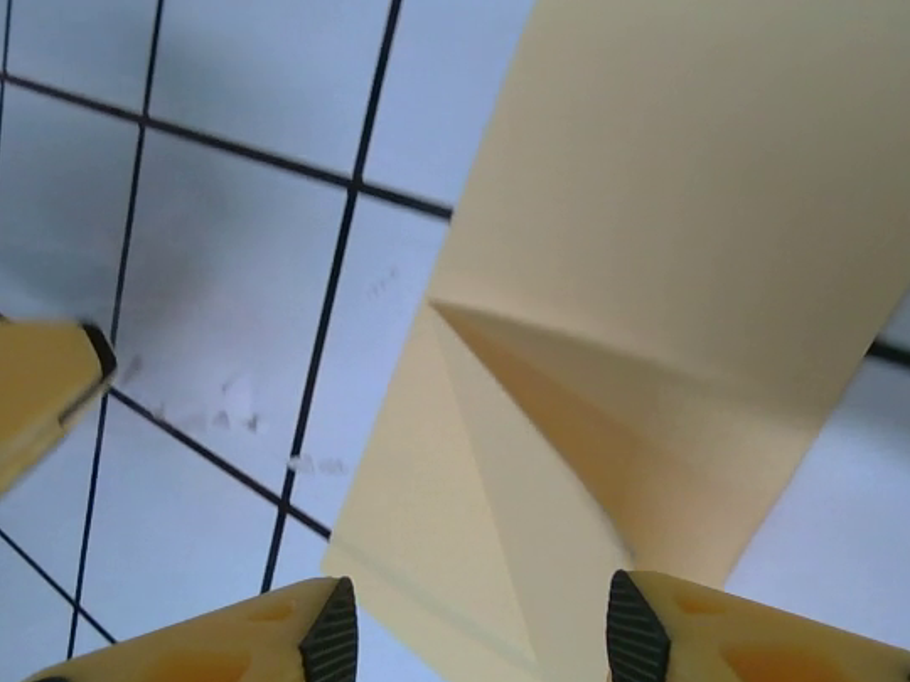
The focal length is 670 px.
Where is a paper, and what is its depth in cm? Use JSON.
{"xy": [688, 256], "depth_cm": 13.9}
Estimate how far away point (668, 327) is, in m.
0.14
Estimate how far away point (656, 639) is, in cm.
7.1
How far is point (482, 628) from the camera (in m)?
0.17
